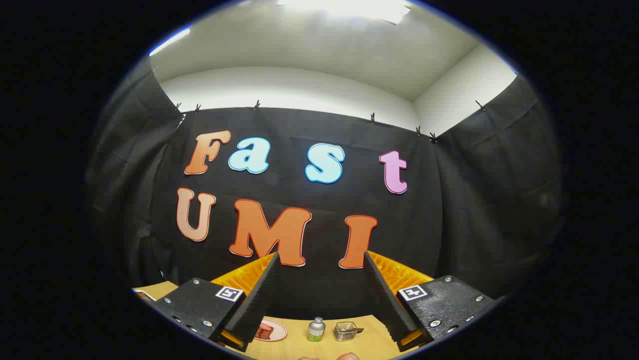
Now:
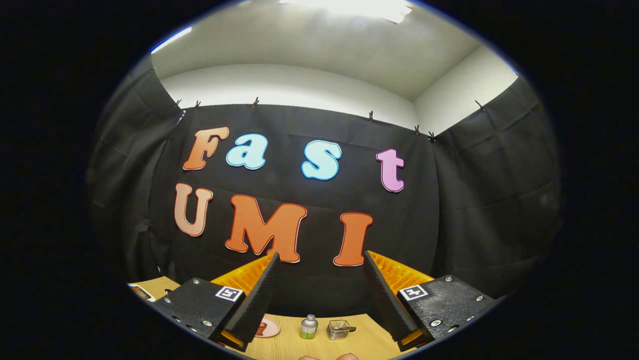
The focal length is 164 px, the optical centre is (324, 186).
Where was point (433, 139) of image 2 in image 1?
[435, 140]
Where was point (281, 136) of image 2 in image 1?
[284, 140]
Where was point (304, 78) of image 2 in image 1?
[304, 80]
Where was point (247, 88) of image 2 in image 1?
[247, 91]
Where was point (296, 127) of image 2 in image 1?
[298, 130]
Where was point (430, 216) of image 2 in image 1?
[433, 217]
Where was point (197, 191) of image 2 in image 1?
[200, 195]
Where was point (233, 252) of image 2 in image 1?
[237, 256]
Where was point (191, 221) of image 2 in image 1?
[194, 226]
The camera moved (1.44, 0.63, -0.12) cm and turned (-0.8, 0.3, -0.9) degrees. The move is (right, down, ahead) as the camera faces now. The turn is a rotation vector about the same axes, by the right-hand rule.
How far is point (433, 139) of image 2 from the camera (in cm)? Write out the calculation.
Same point in image 1: (435, 140)
Lens distortion: too large to triangulate
Estimated depth: about 105.3 cm
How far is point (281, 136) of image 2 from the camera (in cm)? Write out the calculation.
Same point in image 1: (284, 140)
Lens distortion: too large to triangulate
Estimated depth: about 85.3 cm
